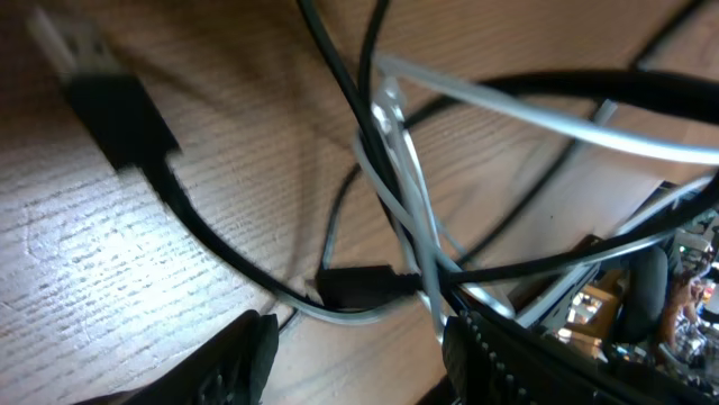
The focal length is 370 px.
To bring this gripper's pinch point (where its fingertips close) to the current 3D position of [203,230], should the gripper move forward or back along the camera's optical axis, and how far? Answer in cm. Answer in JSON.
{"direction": "forward", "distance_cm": 4.8}

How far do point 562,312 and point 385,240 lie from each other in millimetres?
305

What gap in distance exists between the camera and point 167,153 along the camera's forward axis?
0.127 metres

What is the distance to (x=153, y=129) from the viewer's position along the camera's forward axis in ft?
0.397

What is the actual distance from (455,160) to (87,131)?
19.2 centimetres

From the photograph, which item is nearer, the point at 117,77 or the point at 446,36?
the point at 117,77

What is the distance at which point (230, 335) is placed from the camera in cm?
7.7

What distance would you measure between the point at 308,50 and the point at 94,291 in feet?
0.394

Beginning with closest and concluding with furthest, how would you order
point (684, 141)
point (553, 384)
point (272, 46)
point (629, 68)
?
point (553, 384)
point (272, 46)
point (629, 68)
point (684, 141)

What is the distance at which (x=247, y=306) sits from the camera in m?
0.174

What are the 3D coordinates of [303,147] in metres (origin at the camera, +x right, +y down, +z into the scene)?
(-0.026, -0.024, 0.162)

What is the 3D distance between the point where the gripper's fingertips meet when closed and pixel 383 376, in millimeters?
210

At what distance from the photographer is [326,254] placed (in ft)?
0.637

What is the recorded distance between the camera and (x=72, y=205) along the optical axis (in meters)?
0.115

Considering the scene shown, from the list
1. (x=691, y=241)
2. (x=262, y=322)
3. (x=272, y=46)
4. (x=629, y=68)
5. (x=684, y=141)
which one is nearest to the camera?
(x=262, y=322)

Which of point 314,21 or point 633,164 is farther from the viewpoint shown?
point 633,164

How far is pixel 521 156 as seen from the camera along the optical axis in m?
0.293

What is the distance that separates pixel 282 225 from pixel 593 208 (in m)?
0.448

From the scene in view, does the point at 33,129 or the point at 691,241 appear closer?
the point at 33,129

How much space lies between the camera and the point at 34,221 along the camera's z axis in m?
0.111

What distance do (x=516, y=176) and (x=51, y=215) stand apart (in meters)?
0.292

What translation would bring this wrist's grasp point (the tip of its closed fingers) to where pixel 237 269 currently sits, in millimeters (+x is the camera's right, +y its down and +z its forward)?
(-52, -6, 60)

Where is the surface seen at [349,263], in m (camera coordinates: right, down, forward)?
(-0.007, 0.034, 0.208)

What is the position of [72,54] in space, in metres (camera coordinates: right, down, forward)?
(-0.082, -0.042, 0.103)

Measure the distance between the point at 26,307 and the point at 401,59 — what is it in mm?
176

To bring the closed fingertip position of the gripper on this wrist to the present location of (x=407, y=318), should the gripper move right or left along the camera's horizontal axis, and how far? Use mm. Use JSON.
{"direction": "right", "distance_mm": 35}

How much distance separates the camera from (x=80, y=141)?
111 millimetres
